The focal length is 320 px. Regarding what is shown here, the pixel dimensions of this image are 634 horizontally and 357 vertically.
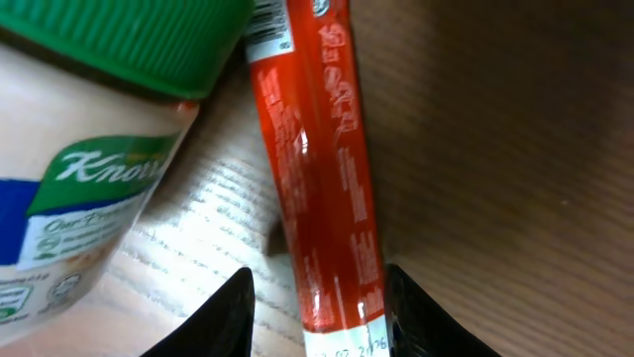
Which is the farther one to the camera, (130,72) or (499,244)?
(499,244)

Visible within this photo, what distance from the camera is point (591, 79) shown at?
9.6 centimetres

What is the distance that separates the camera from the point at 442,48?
0.094 metres

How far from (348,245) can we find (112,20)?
7.7 centimetres

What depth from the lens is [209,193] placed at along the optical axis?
104 millimetres

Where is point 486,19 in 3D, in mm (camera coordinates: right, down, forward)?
(50, -45, 92)

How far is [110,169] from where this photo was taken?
54 millimetres

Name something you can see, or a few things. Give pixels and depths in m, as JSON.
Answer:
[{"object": "green-lidded Knorr jar", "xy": [89, 198], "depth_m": 0.054}, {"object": "red stick packet", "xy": [327, 178], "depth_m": 0.092}, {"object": "barcode", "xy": [264, 24], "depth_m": 0.085}]

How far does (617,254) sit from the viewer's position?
108 mm

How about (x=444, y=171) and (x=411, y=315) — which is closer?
(x=411, y=315)

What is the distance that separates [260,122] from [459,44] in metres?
0.063

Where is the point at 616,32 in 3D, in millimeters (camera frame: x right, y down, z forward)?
(88, -42, 93)

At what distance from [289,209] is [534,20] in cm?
9.0

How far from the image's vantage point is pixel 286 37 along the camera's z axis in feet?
0.281

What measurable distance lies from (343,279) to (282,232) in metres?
0.025

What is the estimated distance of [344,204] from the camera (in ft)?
0.308

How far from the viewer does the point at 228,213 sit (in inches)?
4.16
